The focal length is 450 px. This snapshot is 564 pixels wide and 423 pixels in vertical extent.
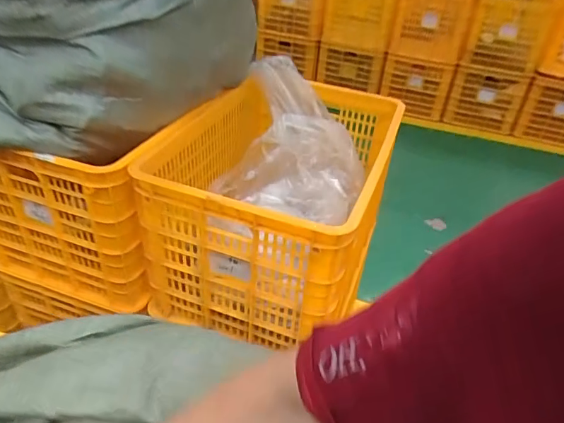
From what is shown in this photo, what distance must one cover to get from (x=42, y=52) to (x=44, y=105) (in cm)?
8.7

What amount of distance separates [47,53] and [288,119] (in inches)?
21.67

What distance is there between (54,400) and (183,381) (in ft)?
0.408

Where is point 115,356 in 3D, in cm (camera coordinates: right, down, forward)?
(-17.4, 15.2, 46.9)

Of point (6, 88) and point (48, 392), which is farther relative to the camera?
point (6, 88)

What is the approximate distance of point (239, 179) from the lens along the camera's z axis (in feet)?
3.020

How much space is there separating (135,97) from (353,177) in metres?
0.528

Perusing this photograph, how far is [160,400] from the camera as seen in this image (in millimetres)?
436

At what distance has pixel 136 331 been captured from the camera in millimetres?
502

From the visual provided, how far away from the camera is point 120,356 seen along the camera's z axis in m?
0.469

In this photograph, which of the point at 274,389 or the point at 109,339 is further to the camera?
the point at 109,339

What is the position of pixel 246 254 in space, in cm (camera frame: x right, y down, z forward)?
(-6.3, 7.6, 79.6)

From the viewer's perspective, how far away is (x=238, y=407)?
1.172ft

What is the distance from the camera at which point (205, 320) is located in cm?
96.1

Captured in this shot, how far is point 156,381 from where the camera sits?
0.448m

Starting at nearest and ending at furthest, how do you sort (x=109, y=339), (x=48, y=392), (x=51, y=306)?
1. (x=48, y=392)
2. (x=109, y=339)
3. (x=51, y=306)

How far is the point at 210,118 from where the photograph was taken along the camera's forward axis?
1.072 m

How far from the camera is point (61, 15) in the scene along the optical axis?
689mm

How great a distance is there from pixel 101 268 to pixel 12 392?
525 millimetres

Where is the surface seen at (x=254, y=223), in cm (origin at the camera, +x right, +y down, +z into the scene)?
(-4.6, 2.0, 75.5)

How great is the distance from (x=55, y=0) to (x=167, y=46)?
27.1 cm

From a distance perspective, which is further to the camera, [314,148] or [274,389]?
[314,148]

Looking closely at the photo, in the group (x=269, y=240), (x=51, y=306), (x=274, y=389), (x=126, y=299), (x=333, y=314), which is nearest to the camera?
(x=274, y=389)
